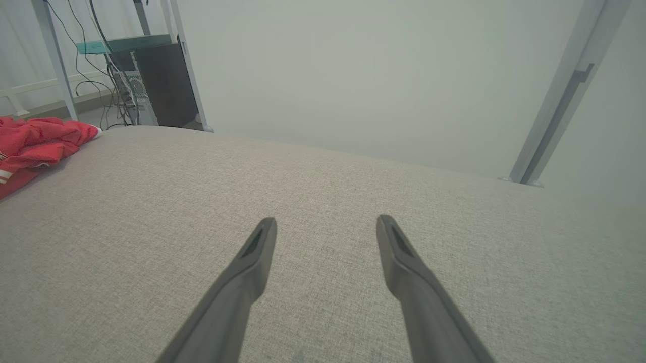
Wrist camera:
What depth does the camera see pixel column 271, row 99 at? Tell me briefly.
Answer: The camera depth at pixel column 271, row 99 is 75.0 centimeters.
I want the one farther from the camera, pixel column 403, row 278 or pixel column 277, row 103. Answer in a sentence.
Answer: Ranking pixel column 403, row 278 and pixel column 277, row 103 by depth, the farther comes out as pixel column 277, row 103.
8 centimeters — is pixel column 98, row 289 closer than that to the camera? True or false?
Answer: False
Please compare pixel column 204, row 241 and pixel column 147, row 87 and say which is nearer to the camera. Answer in a sentence.
Answer: When pixel column 204, row 241 and pixel column 147, row 87 are compared by distance to the camera, the closer is pixel column 204, row 241.
what depth is pixel column 324, row 208 at
Tell me briefly.
Answer: The camera depth at pixel column 324, row 208 is 27.1 centimeters.
Not the pixel distance, the real one: how far is pixel column 147, row 87 from pixel column 204, row 241? Answer in a sentence.
Answer: Between pixel column 147, row 87 and pixel column 204, row 241, the distance is 140.1 centimeters.
